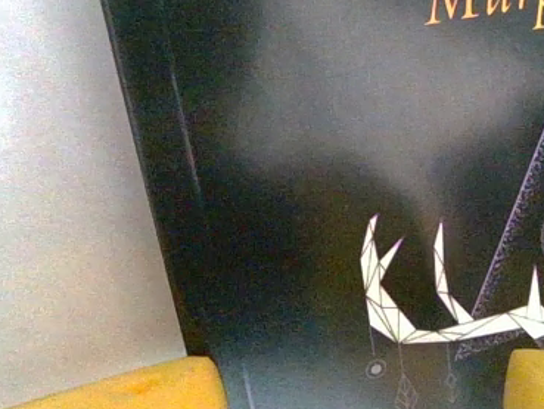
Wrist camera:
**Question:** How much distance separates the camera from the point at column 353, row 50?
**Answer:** 8 cm

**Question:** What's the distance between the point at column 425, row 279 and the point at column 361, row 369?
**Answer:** 2 cm

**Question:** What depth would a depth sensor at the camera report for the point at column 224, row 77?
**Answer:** 8 cm

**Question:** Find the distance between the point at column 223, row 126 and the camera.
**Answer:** 8 cm

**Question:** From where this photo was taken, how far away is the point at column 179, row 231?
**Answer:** 8 cm

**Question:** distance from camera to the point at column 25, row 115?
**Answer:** 9 cm

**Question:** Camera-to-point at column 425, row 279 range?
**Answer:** 9 cm

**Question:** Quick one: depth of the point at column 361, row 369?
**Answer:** 10 cm

